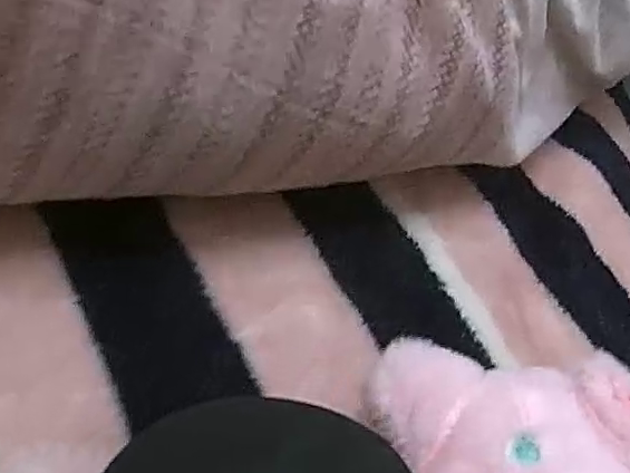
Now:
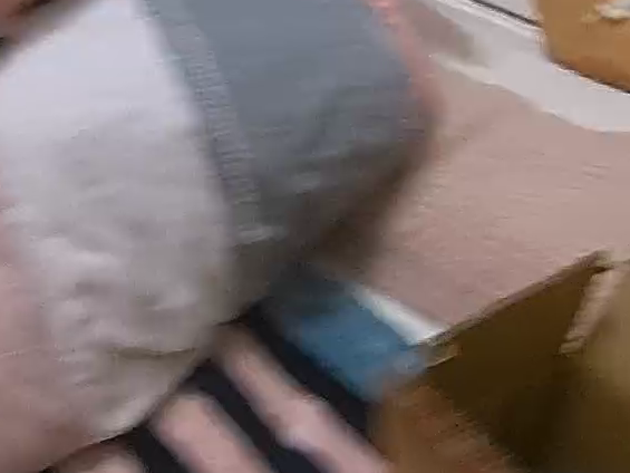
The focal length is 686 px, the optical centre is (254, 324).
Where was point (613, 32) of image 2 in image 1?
out of view
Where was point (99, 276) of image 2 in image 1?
out of view
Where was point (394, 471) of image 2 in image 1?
out of view
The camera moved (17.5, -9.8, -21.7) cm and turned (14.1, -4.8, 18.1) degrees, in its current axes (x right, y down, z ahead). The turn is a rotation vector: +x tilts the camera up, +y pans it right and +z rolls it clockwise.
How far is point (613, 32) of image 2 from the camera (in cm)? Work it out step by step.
Match in image 1: out of view, so can't triangulate
Depth by eye ≈ 64.4 cm
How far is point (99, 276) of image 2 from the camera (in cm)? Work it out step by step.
Match in image 1: out of view, so can't triangulate
Depth by eye ≈ 41.4 cm
